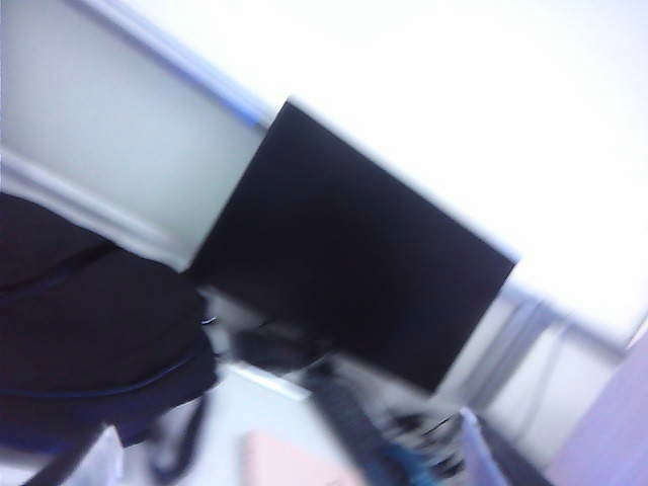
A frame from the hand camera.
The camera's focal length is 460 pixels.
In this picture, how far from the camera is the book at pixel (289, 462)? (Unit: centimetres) Depth: 53.1 cm.
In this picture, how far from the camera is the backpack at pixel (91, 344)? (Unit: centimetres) Depth: 41.9 cm.
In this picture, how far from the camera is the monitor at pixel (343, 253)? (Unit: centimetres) Depth: 77.4 cm.
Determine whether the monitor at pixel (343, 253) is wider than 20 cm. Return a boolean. True
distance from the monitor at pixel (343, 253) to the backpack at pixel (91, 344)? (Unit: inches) Estimated: 17.1 in.
